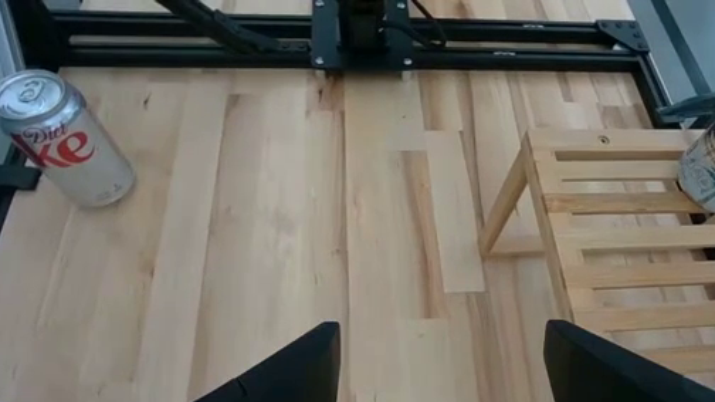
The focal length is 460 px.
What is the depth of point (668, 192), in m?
0.32
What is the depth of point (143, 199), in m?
0.47
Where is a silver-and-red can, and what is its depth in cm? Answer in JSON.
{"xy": [50, 125], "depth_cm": 36.9}
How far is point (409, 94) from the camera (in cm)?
56.7
